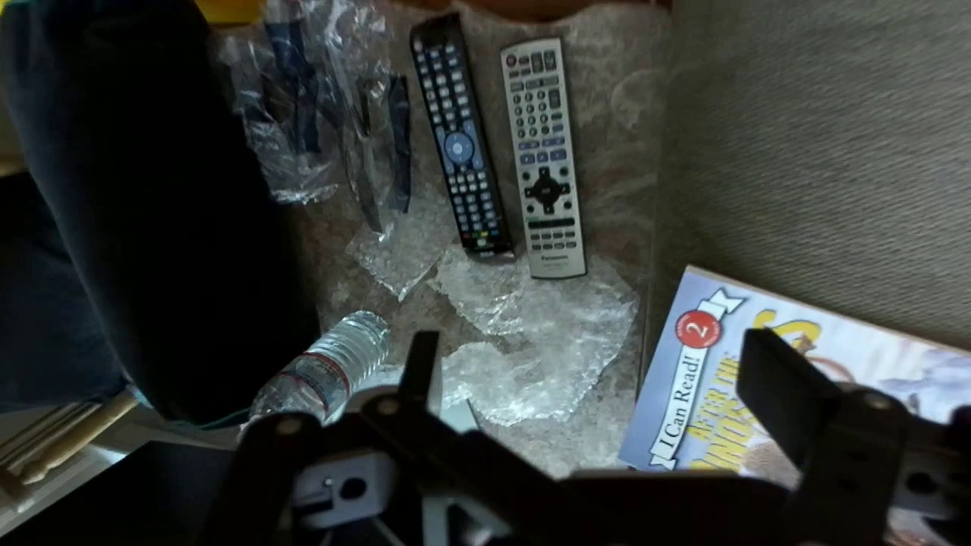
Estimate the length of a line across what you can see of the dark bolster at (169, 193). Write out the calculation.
Real size: about 17.7 cm
Edges: (63, 238), (257, 158)
Apparent size = sqrt((257 - 63)^2 + (238 - 158)^2) = 210 px
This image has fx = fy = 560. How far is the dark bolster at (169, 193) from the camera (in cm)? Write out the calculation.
Depth = focal length * real size / apparent size = 560 * 17.7 / 210 = 47.2 cm
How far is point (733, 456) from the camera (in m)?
0.351
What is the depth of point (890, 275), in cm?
28.8
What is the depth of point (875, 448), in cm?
9.3
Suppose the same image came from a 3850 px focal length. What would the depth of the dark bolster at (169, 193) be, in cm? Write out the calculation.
Depth = focal length * real size / apparent size = 3850 * 17.7 / 210 = 324.5 cm
